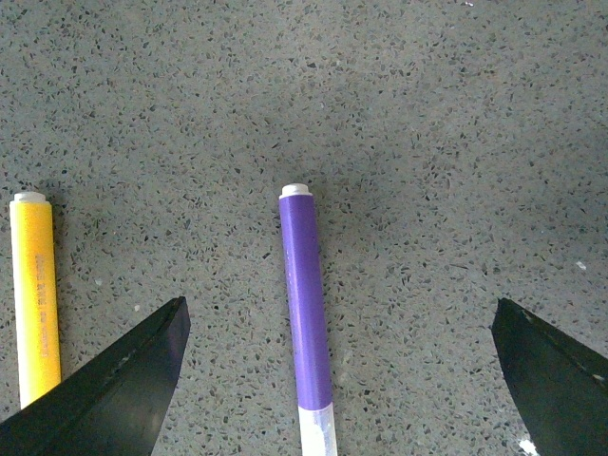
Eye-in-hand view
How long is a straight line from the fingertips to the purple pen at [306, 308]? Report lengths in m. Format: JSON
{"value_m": 0.061}
